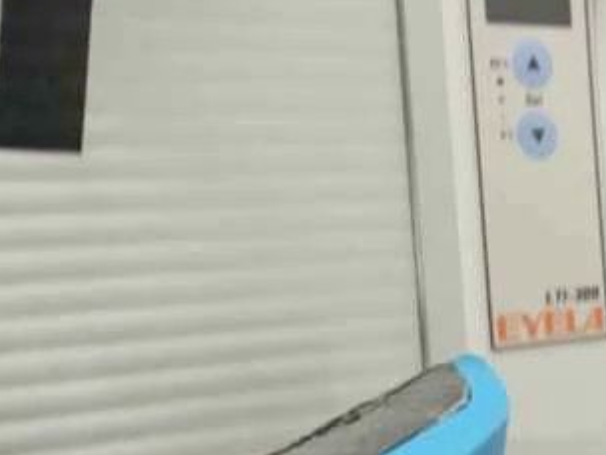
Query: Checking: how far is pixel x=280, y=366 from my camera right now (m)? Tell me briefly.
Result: Pixel x=280, y=366 is at a depth of 0.207 m.
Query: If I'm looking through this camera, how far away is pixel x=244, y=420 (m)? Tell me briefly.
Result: The camera is separated from pixel x=244, y=420 by 0.204 m.
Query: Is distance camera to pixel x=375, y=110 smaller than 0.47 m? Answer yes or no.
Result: Yes
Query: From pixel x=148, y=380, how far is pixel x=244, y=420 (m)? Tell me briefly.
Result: The vector from pixel x=148, y=380 to pixel x=244, y=420 has a length of 0.024 m.
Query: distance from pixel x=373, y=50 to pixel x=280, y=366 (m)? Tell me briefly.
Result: Pixel x=373, y=50 and pixel x=280, y=366 are 0.079 m apart.
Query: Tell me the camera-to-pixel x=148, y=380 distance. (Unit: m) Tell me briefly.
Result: In camera coordinates, pixel x=148, y=380 has a depth of 0.200 m.
